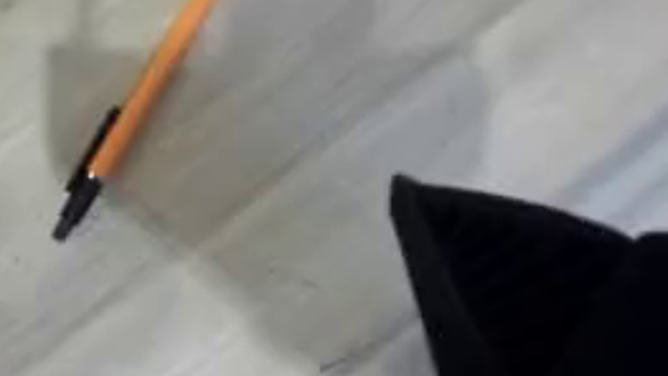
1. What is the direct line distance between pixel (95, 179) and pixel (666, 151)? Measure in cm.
About 25.6 centimeters
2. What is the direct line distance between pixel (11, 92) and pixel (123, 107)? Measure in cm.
About 5.2 centimeters
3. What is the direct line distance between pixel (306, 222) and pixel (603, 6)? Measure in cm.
About 16.4 centimeters
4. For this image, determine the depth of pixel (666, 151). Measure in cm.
About 44.9 centimeters
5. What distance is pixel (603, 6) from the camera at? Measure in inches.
About 17.2 inches
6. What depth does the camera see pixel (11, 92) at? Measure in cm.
About 40.2 centimeters
